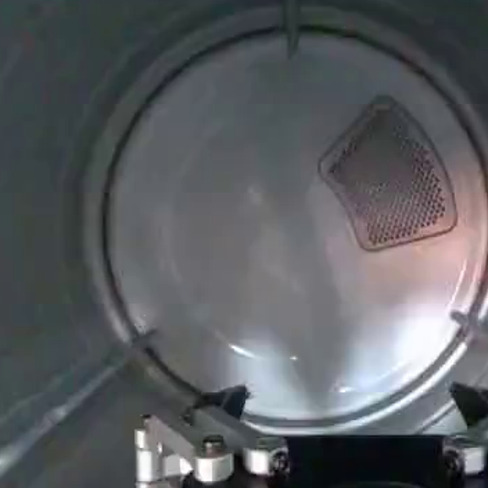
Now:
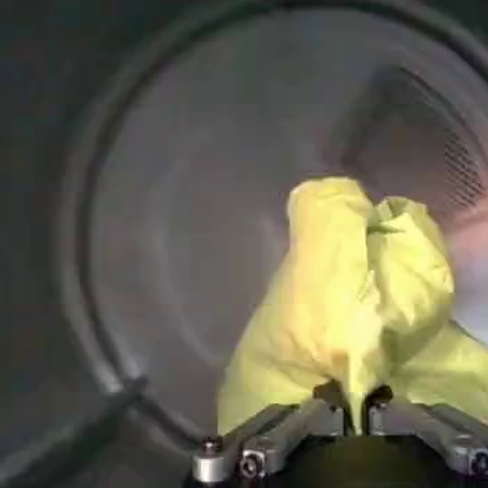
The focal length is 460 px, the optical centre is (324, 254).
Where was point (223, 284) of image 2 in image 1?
[218, 260]
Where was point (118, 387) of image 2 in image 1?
[125, 336]
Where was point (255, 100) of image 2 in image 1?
[264, 108]
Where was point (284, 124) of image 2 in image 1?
[286, 132]
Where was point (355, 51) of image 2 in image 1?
[354, 80]
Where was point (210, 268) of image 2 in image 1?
[208, 245]
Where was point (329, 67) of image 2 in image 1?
[330, 89]
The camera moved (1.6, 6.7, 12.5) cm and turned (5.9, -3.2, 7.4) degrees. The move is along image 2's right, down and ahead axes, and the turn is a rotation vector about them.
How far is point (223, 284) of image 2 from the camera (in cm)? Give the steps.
In image 1: (218, 260)
Lens distortion: small
With the camera's turn undone = (218, 260) rotated by (-5.9, 3.2, -7.4) degrees = (249, 319)
Shift in y = 319 - 284 = 35 px
Pixels from centre = 319 - 254 = 65 px
Depth = (focal length * move down - pixels from centre * move ahead) / shift = (460 * 6.7 - 65 * 12.5) / 35 = (3082 - 812.5) / 35 = 2269.5 / 35 = 64.8 cm
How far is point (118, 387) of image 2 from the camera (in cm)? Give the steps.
In image 1: (125, 336)
Lens distortion: small
With the camera's turn undone = (125, 336) rotated by (-5.9, 3.2, -7.4) degrees = (165, 407)
Shift in x = 165 - 118 = 47 px
Pixels from centre = 165 - 324 = -159 px
Depth = (focal length * move right - pixels from centre * move ahead) / shift = (460 * 1.6 - (-159) * 12.5) / 47 = (736 - (-1987.5)) / 47 = 2723.5 / 47 = 57.9 cm
